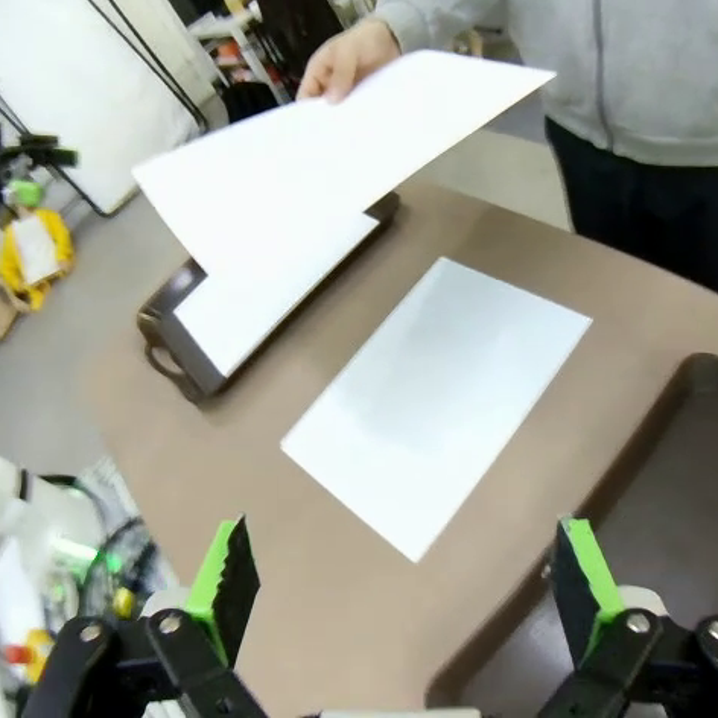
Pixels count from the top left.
Ignore everything else; how wide is the sheet seen at column 417, row 417? Use inches. Answer: 11.6
